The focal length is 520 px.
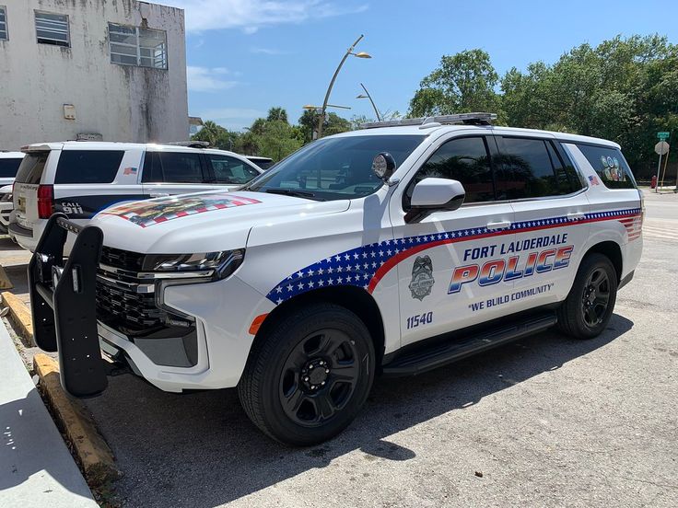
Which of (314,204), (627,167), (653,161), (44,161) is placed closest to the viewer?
(314,204)

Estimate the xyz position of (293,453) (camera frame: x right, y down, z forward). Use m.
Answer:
(-0.26, 1.14, 3.00)

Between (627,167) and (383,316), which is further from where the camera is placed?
(627,167)

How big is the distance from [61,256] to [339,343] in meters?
1.85

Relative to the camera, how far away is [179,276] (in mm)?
2559

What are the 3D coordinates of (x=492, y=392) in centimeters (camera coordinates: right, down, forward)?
(113, 102, 386)

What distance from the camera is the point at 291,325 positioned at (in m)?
2.79

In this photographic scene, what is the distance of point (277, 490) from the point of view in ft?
8.72

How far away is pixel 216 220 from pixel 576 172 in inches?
133

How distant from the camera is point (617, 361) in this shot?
4496 mm

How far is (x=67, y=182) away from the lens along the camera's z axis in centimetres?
675

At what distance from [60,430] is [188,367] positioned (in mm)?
1202

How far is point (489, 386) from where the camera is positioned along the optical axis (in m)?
3.97

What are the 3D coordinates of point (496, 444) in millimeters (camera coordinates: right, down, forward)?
(937, 1135, 3131)

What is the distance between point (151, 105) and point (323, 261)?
18.3 m

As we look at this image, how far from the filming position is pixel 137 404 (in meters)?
3.59

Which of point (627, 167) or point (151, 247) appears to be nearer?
point (151, 247)

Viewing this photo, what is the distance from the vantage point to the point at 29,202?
6750mm

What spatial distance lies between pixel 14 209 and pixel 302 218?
6200 mm

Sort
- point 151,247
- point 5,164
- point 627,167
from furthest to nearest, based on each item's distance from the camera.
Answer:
point 5,164 > point 627,167 > point 151,247

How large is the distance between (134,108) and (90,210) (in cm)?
1336

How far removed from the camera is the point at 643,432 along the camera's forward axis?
129 inches
